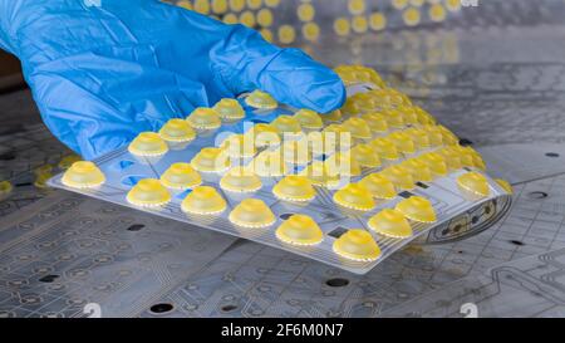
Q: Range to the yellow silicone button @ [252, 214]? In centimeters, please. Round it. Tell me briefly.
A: The depth is 43 cm.
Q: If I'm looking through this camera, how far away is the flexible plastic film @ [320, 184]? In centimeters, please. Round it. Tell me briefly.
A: Depth: 46 cm.
